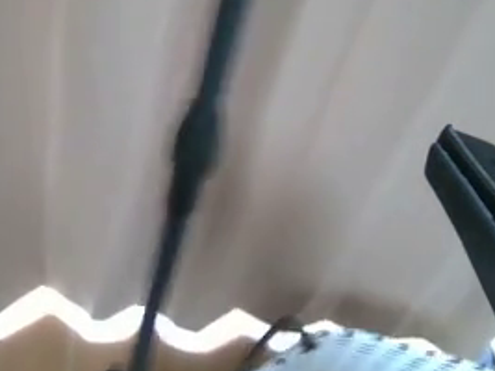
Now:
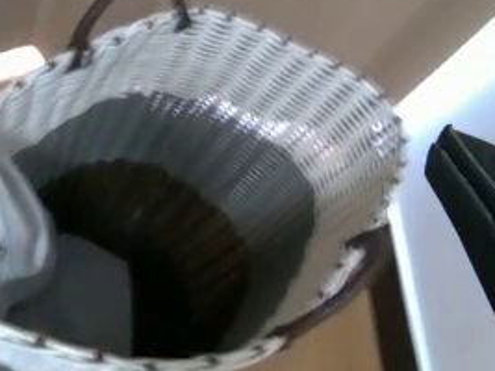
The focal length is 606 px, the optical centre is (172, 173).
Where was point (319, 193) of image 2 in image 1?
out of view
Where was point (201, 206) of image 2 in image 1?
out of view
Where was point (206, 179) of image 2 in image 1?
out of view
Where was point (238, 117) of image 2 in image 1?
out of view
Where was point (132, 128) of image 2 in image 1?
out of view
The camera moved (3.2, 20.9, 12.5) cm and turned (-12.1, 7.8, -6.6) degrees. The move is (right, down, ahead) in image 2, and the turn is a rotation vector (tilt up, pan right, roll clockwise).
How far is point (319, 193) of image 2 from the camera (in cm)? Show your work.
In image 1: out of view, so can't triangulate
Depth ≈ 72.0 cm
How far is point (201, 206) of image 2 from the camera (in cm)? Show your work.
In image 1: out of view, so can't triangulate
Depth ≈ 85.6 cm
